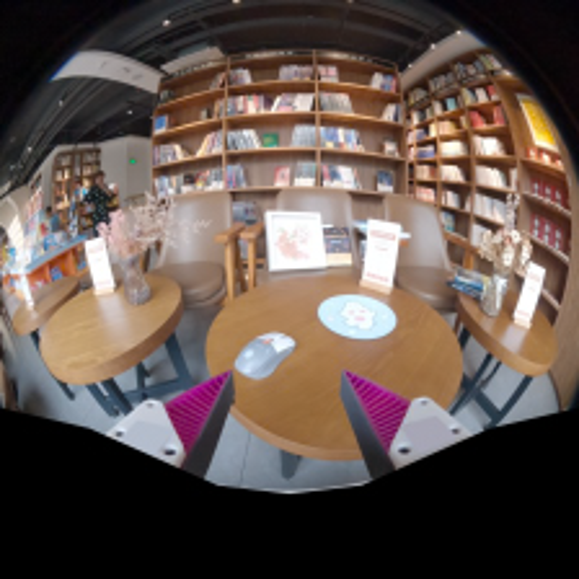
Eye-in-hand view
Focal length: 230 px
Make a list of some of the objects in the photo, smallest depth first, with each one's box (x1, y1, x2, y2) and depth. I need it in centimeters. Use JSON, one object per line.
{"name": "gray computer mouse", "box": [235, 333, 295, 380], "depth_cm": 37.0}
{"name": "round blue mouse pad", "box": [318, 295, 398, 339], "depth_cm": 54.2}
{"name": "glass vase", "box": [119, 253, 150, 305], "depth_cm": 55.5}
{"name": "white sign stand", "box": [359, 220, 401, 295], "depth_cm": 61.8}
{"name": "white framed picture", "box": [266, 212, 326, 271], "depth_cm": 108.1}
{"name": "brown leather chair", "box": [385, 194, 455, 313], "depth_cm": 113.6}
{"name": "book", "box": [323, 227, 352, 266], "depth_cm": 116.5}
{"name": "brown leather chair", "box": [153, 191, 246, 308], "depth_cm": 117.9}
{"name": "brown leather chair", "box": [240, 189, 352, 284], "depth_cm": 121.2}
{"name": "book", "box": [155, 116, 171, 134], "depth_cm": 151.1}
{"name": "book", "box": [261, 132, 279, 147], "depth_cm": 188.4}
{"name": "book", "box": [377, 171, 393, 194], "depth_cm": 192.2}
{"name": "book", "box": [274, 165, 290, 186], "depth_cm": 205.8}

